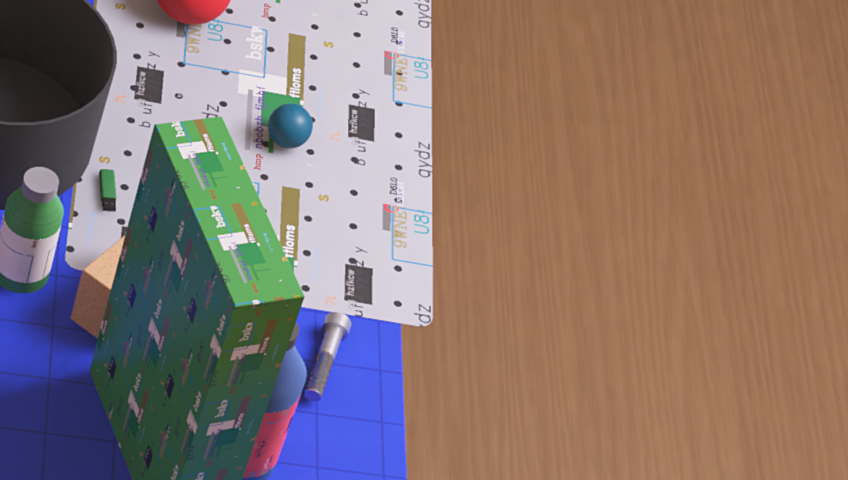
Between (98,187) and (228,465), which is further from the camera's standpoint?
(98,187)

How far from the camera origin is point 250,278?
2121 mm

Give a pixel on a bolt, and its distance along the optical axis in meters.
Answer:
(327,353), 2.483 meters

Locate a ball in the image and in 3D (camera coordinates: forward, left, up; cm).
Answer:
[290,125], at (263.5, 12.5, 10.7)

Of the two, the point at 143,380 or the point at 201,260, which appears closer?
the point at 201,260

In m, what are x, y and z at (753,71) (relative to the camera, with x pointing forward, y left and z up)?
(4.234, -0.497, 0.254)

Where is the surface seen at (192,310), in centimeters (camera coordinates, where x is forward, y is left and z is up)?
(218.1, 18.0, -5.5)

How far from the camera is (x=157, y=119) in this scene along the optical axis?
104.24 inches

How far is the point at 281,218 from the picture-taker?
2.604 m

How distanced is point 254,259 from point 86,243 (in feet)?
1.396

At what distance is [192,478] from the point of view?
7.419ft

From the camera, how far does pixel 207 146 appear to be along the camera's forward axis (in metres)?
2.201

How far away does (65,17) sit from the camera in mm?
2588

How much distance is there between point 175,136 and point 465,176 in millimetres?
1750

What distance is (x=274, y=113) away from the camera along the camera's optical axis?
2.645 metres

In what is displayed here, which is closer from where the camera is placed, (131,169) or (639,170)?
(131,169)

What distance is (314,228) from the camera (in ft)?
8.550

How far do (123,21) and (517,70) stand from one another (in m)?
1.445

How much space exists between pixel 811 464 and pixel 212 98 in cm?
134.6
